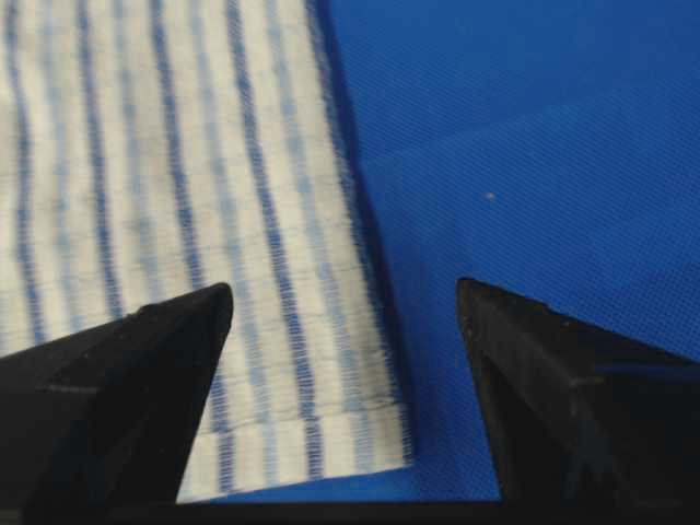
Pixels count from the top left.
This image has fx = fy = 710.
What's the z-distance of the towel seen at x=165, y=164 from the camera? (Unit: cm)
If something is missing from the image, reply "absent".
21.9
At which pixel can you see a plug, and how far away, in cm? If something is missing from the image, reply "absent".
absent
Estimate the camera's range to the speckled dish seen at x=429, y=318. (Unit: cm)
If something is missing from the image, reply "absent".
absent
